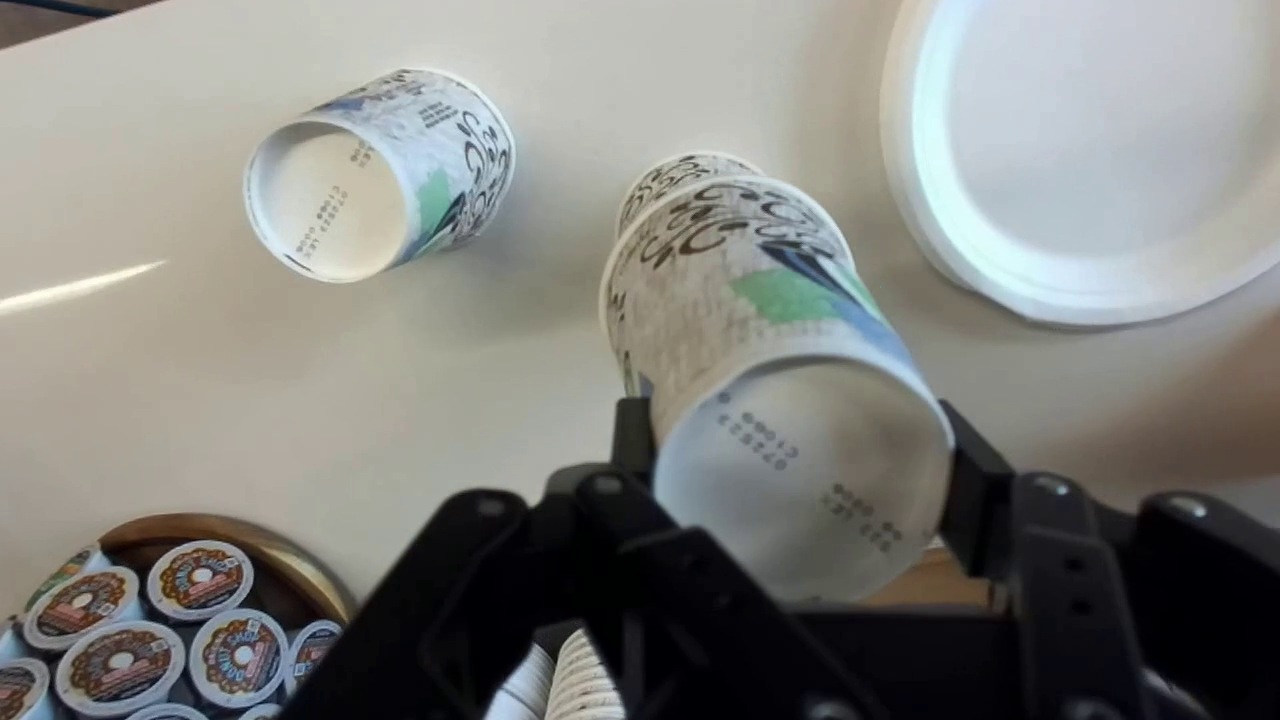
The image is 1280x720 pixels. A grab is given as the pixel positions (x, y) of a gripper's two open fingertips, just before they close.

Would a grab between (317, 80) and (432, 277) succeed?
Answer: Yes

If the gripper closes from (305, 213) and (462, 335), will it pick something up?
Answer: No

